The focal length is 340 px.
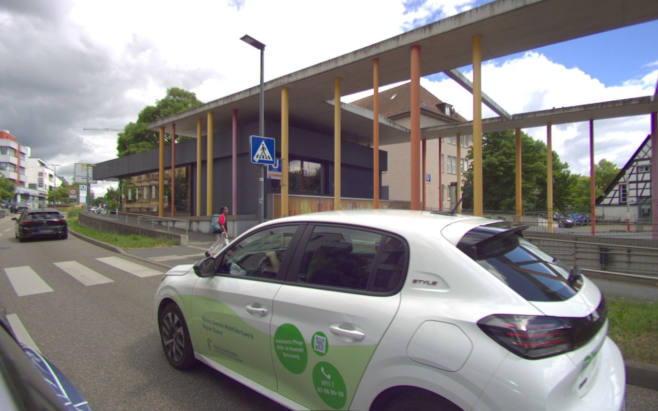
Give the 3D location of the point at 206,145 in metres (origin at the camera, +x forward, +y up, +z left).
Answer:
(19.48, 3.26, 6.69)

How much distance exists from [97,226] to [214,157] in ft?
25.5

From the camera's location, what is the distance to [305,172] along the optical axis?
64.2ft

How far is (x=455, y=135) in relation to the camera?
2202cm

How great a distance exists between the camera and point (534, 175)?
2885 centimetres

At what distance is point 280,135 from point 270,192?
9.24 feet

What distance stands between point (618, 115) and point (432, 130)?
887cm

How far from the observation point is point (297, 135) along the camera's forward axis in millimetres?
17887

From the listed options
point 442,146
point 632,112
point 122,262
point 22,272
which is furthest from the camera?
point 442,146

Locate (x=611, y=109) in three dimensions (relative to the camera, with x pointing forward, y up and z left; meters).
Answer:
(15.83, 4.27, -13.29)

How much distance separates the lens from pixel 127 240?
48.5 feet

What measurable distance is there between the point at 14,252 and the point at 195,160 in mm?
9695

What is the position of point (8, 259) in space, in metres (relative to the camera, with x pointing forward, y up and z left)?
(10.68, -1.68, 9.87)

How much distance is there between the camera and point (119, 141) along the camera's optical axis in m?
47.4

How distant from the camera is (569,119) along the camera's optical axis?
17.7m

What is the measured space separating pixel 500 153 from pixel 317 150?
58.7 ft

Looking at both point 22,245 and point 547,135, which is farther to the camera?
point 547,135

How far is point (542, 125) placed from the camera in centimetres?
1920

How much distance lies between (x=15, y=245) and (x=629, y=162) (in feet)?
208

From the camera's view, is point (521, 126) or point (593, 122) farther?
point (521, 126)

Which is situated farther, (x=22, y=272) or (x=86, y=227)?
(x=86, y=227)

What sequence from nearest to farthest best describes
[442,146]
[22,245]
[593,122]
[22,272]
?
[22,272] < [22,245] < [593,122] < [442,146]

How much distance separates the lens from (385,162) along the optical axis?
24393 mm
